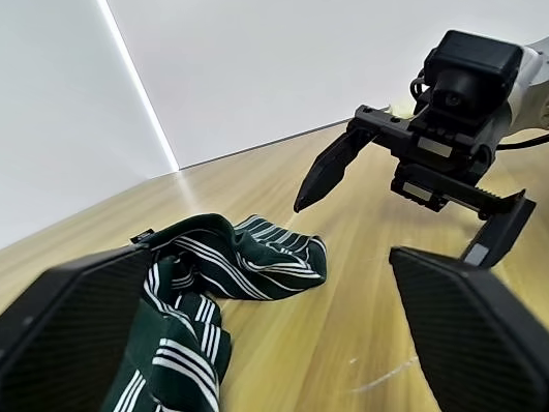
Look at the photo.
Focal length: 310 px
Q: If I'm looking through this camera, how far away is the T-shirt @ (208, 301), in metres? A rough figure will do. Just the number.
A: 0.21
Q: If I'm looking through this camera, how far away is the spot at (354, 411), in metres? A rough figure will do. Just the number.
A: 0.13
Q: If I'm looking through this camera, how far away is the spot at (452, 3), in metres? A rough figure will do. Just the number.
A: 0.65
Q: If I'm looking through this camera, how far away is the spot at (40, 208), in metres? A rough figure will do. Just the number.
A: 0.70
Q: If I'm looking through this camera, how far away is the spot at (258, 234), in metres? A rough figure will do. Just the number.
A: 0.28
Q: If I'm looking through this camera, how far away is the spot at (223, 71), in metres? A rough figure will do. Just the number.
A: 0.85
